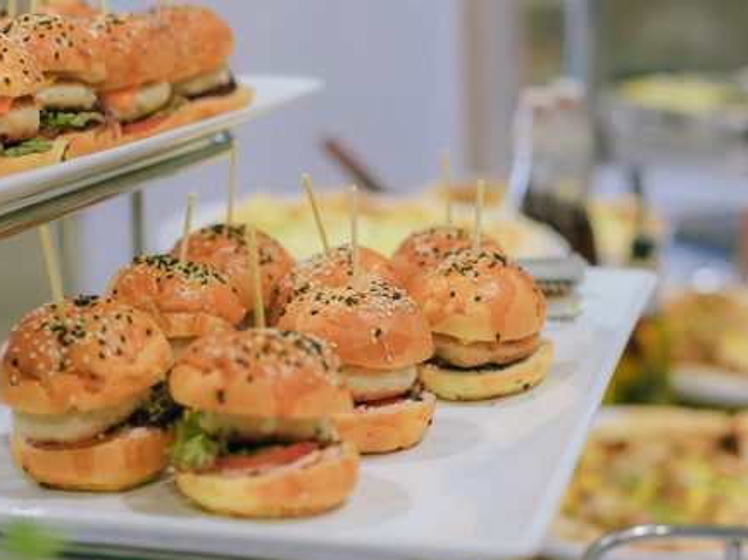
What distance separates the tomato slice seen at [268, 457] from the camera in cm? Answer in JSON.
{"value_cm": 66}
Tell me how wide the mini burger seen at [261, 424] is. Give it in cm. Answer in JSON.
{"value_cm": 6}
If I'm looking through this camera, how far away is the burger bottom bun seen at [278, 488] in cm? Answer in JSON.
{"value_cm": 64}
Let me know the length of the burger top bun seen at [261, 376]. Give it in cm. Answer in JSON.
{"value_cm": 6}
